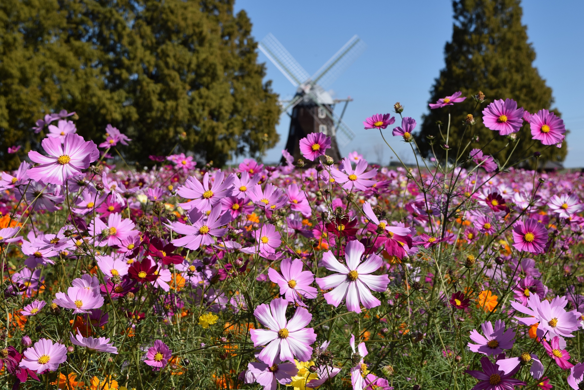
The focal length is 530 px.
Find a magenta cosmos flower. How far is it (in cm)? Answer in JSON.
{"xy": [352, 278], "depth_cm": 54.2}
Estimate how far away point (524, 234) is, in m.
0.710
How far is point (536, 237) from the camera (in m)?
0.703
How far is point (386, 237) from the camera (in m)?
0.588
